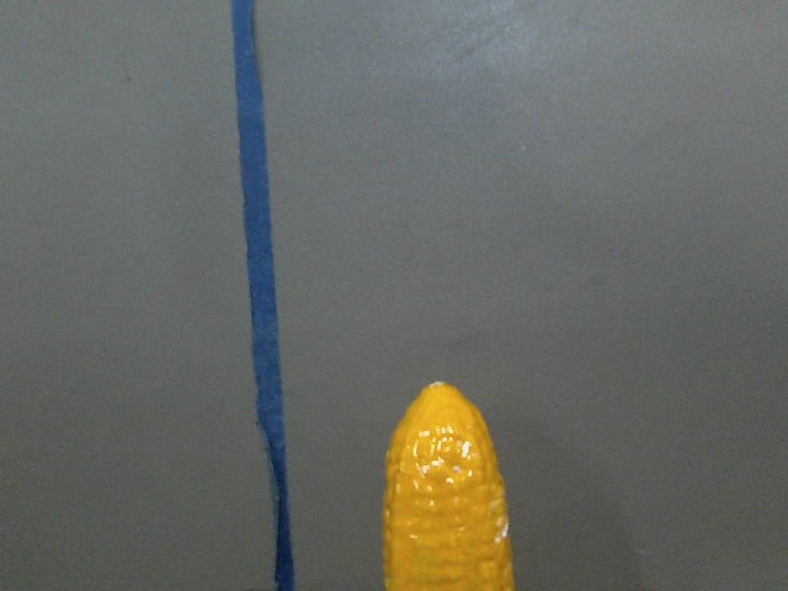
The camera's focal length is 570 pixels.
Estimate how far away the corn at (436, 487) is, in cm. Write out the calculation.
True size ≈ 3.4 cm
Edge pixels: (387, 488), (504, 486)
Size in the image = √((504 - 387)² + (488 - 486)²) = 117 px
Depth = focal length · true size / size in the image = 570 · 3.4 / 117 = 16.6 cm
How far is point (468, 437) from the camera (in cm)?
16.5
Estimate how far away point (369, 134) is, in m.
0.200
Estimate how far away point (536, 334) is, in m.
0.193
